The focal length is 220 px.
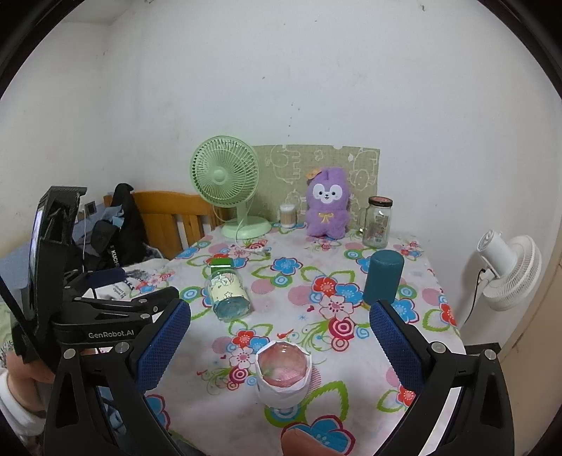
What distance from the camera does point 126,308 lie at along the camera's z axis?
128 mm

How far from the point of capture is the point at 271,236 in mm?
694

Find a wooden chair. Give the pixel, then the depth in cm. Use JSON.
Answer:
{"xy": [164, 218], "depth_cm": 94.8}

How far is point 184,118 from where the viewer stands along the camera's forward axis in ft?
2.446

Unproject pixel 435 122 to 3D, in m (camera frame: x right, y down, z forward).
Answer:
(0.509, -0.384, 0.493)

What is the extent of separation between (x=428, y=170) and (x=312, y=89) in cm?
46.8

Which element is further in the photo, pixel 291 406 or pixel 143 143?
pixel 143 143

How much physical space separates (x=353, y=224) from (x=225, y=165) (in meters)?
0.469

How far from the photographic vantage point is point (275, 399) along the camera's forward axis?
194 mm

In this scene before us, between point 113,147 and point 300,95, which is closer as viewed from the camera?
point 300,95

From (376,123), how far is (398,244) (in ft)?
1.288

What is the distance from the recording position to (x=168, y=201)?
0.896 meters

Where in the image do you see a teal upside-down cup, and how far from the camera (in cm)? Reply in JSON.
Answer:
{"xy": [382, 276], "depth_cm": 33.3}

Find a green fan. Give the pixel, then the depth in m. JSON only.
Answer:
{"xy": [228, 185], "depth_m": 0.581}

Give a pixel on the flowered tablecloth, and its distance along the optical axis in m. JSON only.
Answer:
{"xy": [316, 280], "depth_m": 0.468}

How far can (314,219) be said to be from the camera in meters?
0.658

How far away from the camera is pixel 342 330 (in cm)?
32.9

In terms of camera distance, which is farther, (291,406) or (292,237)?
(292,237)

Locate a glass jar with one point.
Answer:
(378,220)

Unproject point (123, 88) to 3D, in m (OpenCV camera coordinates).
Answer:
(-0.889, -0.860, 0.752)

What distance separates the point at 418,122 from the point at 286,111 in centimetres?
44.7

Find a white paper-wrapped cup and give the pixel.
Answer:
(282, 375)

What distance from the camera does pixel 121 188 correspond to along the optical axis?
35.01 inches
